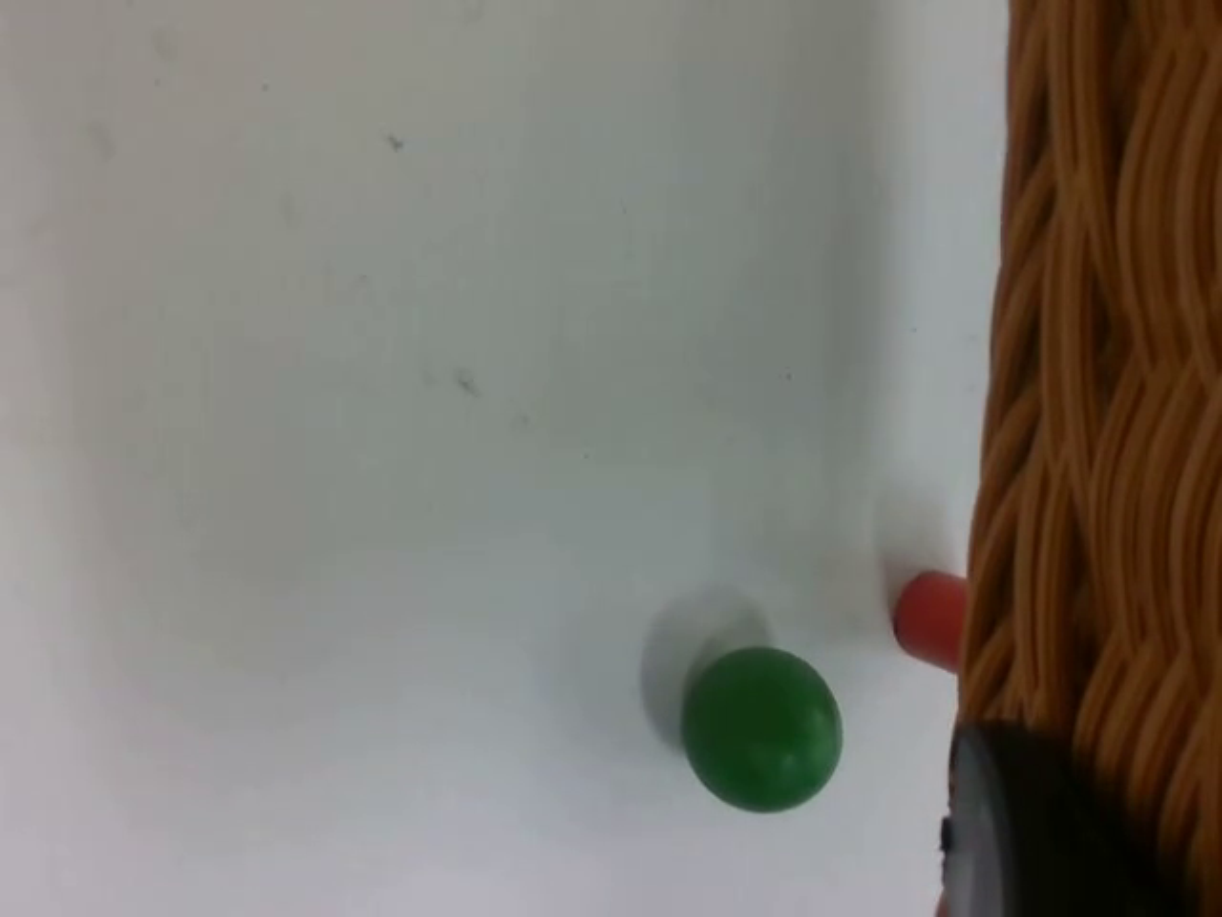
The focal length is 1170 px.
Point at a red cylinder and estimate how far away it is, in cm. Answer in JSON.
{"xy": [930, 610], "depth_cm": 35.2}
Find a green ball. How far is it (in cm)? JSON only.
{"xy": [760, 715], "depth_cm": 30.7}
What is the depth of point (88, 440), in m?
0.26
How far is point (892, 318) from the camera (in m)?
0.35
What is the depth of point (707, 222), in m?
0.32
